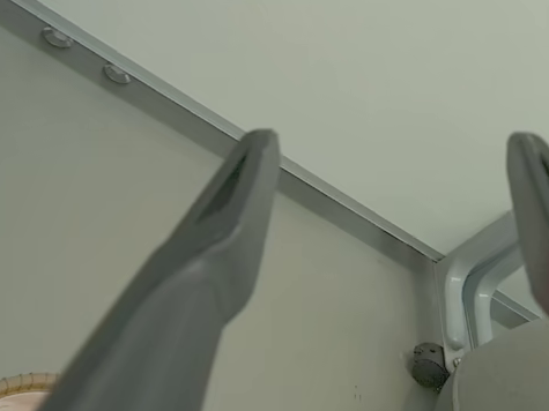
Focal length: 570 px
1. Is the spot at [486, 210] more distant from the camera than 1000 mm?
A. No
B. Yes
A
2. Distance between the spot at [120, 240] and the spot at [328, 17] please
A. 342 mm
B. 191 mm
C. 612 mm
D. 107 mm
A
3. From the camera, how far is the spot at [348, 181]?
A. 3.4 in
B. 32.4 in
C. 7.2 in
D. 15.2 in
B
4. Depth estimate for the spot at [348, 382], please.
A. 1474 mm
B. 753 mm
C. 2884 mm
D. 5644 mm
B
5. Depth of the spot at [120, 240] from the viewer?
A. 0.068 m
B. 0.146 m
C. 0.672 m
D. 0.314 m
C
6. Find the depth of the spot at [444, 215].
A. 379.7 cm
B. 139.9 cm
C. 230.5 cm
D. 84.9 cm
D
